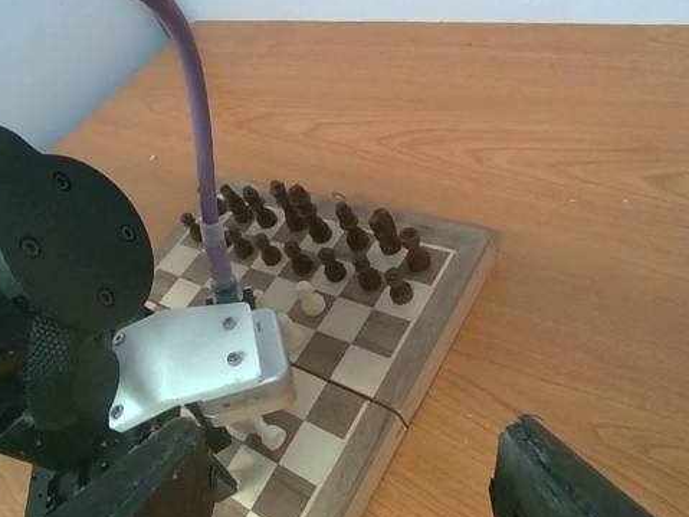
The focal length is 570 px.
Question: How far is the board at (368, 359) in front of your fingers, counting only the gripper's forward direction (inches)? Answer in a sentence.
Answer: It's 8.8 inches.

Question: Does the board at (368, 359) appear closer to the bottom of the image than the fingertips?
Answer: No.

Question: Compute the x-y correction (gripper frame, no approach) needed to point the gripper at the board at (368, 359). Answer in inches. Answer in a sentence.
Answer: Move the gripper 0.4 inches to the right and 5.9 inches down.

